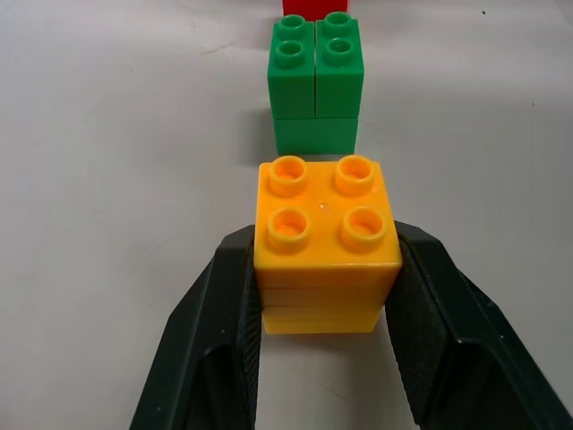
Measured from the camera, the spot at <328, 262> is 76 millimetres away.
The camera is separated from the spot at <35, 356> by 101 millimetres.
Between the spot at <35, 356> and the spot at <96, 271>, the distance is 29 millimetres.
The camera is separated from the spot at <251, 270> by 75 millimetres.
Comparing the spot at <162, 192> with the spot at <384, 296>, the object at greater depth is the spot at <162, 192>.
